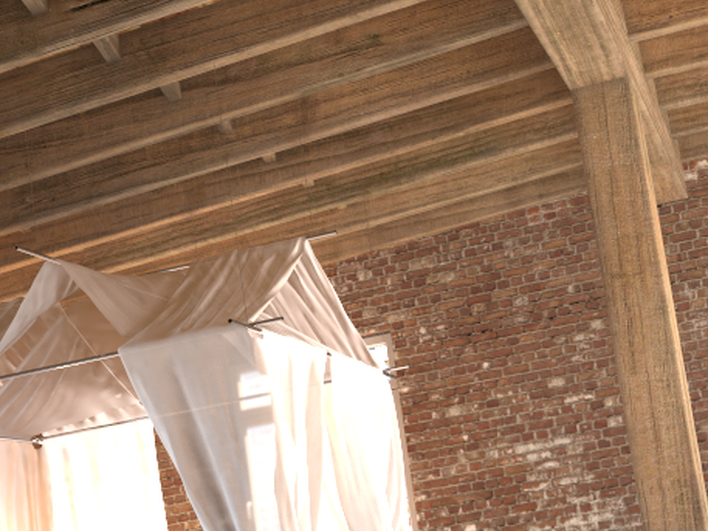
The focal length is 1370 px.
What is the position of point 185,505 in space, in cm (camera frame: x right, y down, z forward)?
(-120, 172, 982)

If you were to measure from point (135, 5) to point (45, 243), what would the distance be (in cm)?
303

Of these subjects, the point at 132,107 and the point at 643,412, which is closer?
the point at 643,412

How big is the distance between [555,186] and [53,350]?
355 centimetres

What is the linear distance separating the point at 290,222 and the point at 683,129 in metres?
2.64

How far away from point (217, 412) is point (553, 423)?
11.8 ft

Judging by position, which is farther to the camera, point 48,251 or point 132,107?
point 48,251

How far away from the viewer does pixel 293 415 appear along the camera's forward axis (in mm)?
6203

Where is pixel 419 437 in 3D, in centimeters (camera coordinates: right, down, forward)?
(45, 118, 931)

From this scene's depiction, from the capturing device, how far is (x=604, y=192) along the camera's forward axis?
6.49 meters

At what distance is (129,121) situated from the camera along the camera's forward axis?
23.0 ft

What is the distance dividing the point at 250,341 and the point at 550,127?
2.91 m

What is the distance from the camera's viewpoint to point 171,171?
7573 millimetres

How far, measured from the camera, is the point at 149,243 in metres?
8.89

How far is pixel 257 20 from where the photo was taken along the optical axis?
6.20 metres

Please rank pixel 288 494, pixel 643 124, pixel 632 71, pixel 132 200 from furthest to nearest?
pixel 132 200 > pixel 643 124 > pixel 632 71 > pixel 288 494

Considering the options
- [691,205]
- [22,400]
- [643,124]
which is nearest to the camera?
[643,124]

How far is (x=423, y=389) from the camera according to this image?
9.36 meters

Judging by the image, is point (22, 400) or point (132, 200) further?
point (132, 200)

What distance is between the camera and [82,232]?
8.38 metres

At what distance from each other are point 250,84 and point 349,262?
306 centimetres

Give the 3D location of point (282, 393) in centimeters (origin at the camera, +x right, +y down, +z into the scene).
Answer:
(-32, 58, 621)

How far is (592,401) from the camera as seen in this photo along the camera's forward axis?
894 centimetres
